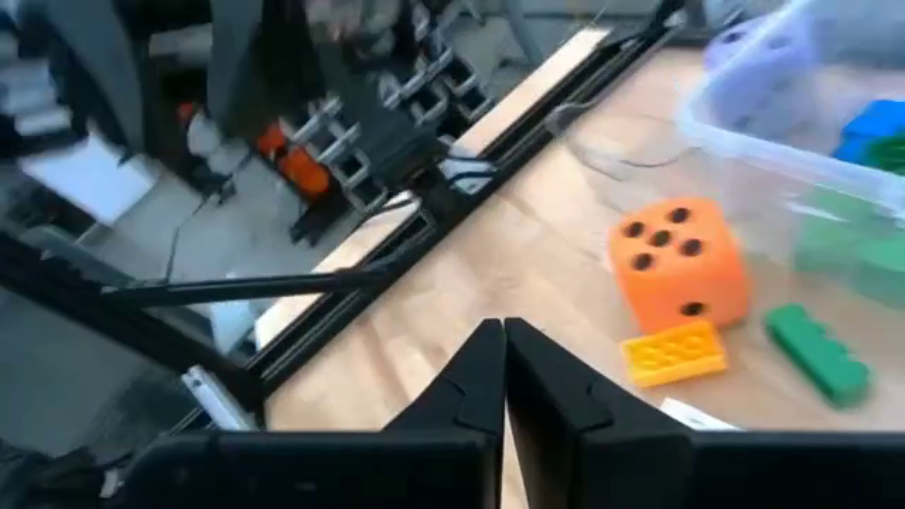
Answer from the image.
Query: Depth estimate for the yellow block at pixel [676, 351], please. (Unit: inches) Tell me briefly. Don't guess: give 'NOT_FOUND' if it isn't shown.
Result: The depth of the yellow block at pixel [676, 351] is 13.3 in.
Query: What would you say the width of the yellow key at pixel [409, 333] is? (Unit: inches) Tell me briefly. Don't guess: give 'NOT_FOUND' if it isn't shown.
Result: NOT_FOUND
